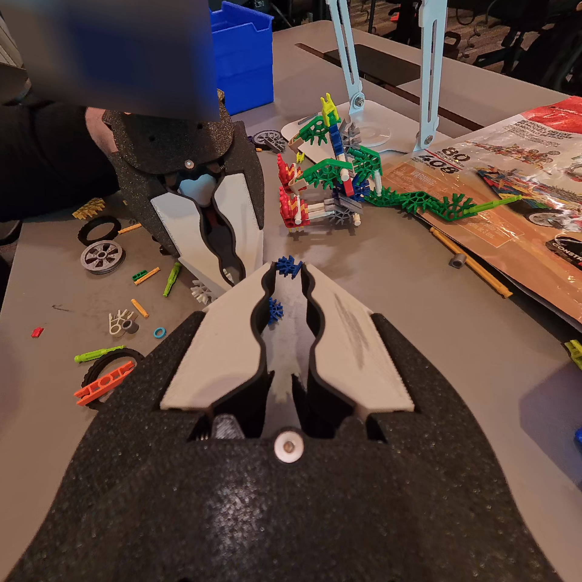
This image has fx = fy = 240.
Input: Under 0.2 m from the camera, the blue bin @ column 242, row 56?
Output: nope
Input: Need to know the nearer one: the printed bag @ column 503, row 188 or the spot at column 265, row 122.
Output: The printed bag @ column 503, row 188 is closer.
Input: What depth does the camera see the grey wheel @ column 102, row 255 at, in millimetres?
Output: 255 mm.
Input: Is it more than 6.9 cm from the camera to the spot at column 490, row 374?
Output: yep
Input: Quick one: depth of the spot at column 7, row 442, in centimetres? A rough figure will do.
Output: Somewhere near 17 cm.
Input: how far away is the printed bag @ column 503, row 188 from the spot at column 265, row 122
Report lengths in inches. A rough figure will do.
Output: I get 14 in.
